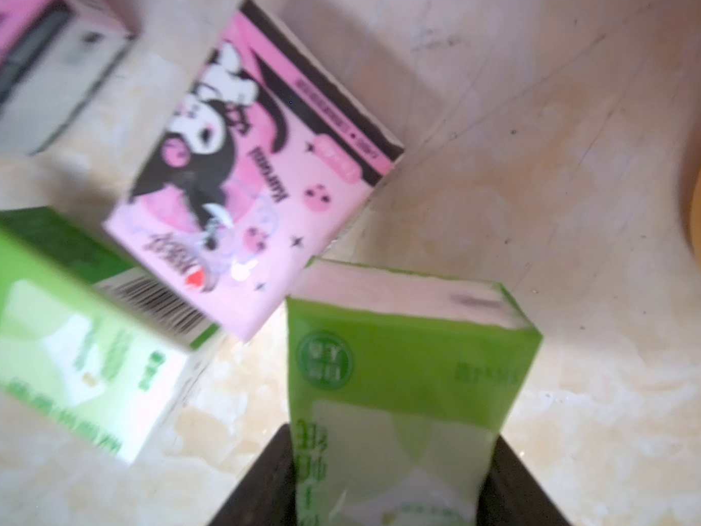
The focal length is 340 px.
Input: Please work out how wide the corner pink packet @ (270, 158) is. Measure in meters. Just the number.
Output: 0.049
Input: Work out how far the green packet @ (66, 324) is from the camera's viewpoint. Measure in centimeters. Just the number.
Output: 9.9
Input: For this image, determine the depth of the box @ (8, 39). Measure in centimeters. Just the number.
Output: 8.3
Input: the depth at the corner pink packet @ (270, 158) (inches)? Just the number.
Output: 3.4
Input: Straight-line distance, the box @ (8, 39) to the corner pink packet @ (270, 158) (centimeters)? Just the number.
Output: 6.8
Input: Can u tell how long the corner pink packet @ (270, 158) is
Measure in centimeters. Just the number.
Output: 6.9
